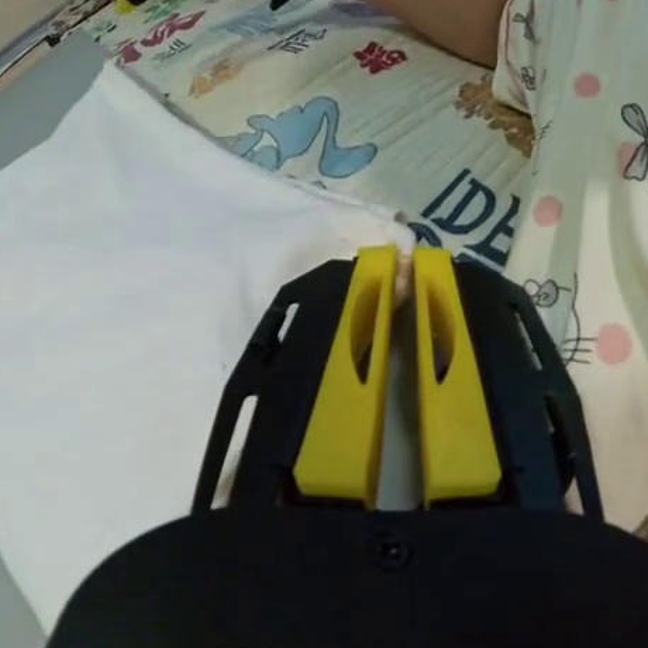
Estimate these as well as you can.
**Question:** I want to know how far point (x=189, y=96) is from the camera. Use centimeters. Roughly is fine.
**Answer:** Maybe 50 cm.

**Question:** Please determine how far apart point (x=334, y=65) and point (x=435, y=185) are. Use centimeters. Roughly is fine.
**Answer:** Best guess: 26 cm.

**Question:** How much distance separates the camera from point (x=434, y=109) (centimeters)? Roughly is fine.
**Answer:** 37 cm, roughly.

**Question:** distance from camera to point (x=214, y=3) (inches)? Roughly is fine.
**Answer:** 29 in or so.

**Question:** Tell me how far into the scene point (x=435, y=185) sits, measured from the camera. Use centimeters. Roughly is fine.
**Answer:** I'd say 32 cm.

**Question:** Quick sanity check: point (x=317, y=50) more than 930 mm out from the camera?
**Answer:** no

